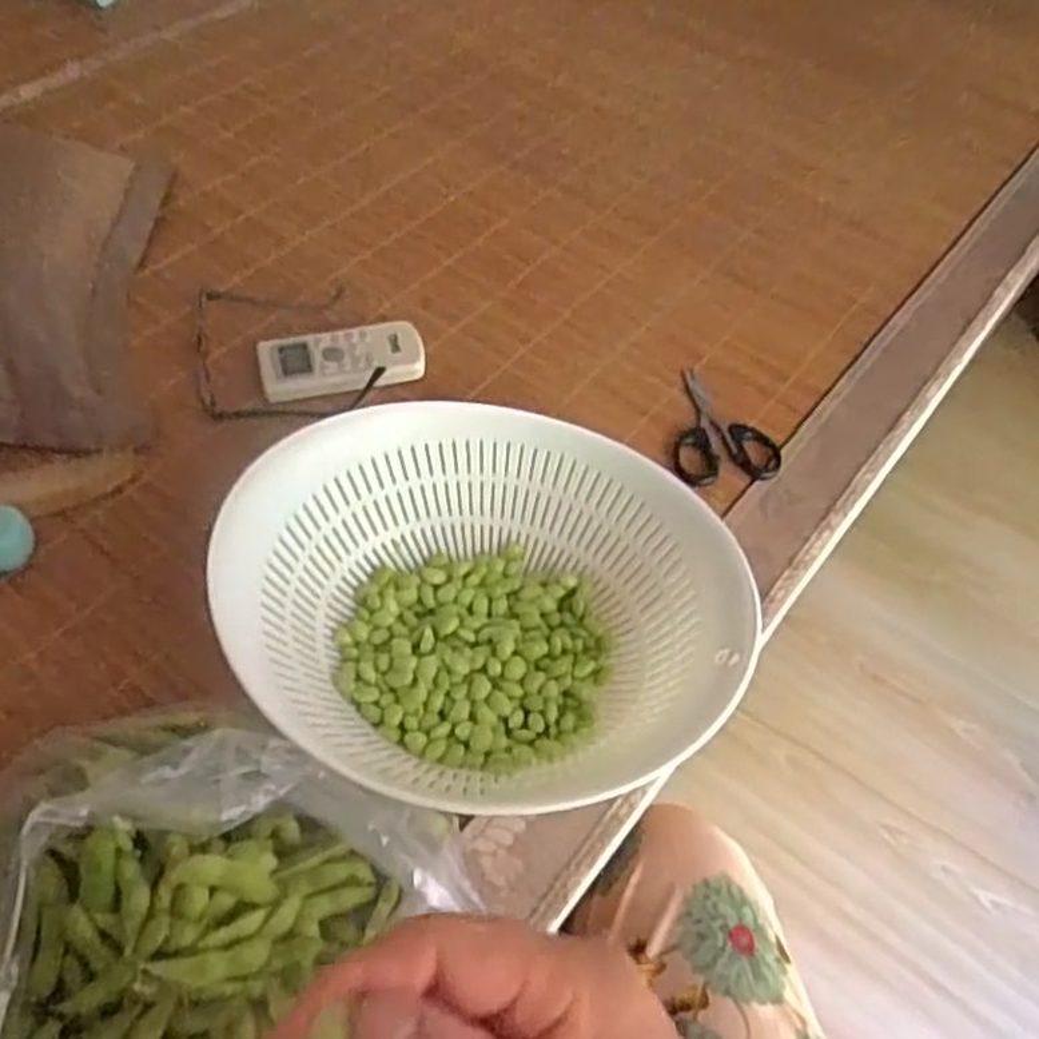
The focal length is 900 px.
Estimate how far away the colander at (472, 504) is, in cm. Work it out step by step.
Opposite edges: (209, 609), (760, 609)
Real span ≈ 31.6 cm
Span in the image = 760 - 209 = 551 px
Depth = focal length × real span / span in the image = 900 × 31.6 / 551 = 51.6 cm
